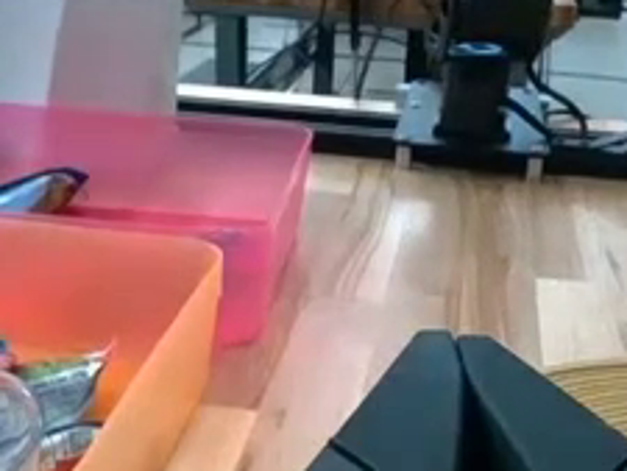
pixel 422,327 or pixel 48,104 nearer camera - pixel 422,327
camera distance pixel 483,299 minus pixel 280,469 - 14.7 cm
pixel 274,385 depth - 43.2 cm
